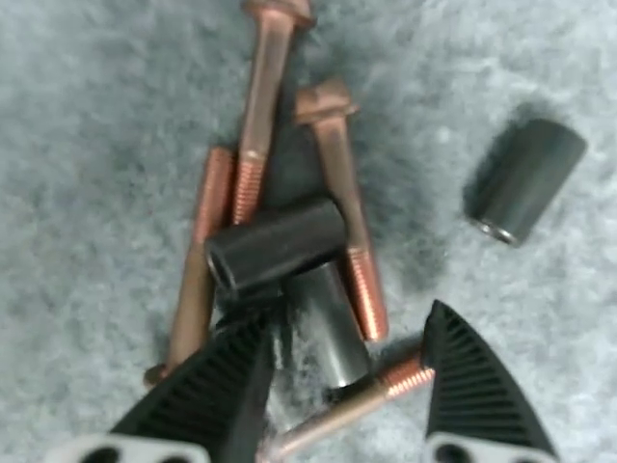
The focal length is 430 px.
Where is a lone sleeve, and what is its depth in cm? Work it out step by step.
Location: (525, 179)
Edge pixels: (489, 154), (553, 198)
Apparent size = √((553 - 489)² + (198 - 154)²) = 78 px
Real size ≈ 2.1 cm
Depth = focal length · real size / apparent size = 430 · 2.1 / 78 = 11.6 cm
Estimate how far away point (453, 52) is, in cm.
12.0
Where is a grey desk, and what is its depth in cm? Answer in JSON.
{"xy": [88, 116], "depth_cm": 11.5}
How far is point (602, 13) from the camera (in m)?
0.12
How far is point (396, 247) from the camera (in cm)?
12.5
